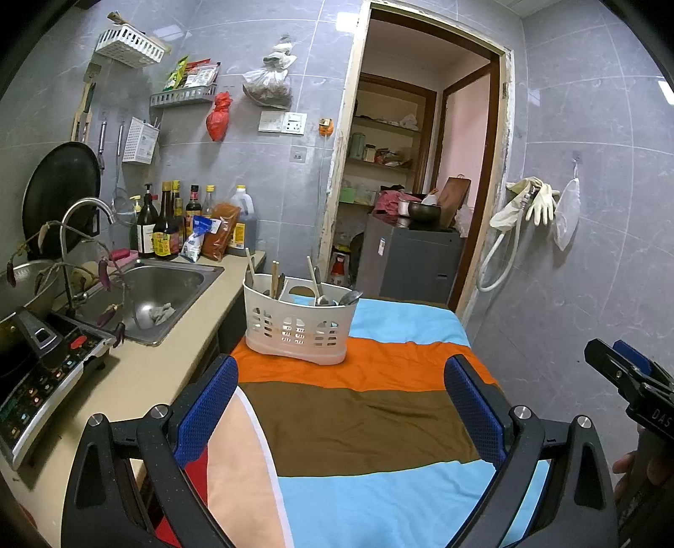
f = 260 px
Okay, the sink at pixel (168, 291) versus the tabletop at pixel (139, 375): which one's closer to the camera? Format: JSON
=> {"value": "tabletop"}
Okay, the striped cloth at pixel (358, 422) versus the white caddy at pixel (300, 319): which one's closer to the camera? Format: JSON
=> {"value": "striped cloth"}
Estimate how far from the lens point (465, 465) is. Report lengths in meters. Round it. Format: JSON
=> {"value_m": 0.25}
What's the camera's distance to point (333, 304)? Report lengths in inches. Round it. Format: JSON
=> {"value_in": 18}
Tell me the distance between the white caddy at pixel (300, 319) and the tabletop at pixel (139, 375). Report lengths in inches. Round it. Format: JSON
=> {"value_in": 11}
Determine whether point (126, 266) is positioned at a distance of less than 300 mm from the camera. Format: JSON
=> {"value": false}
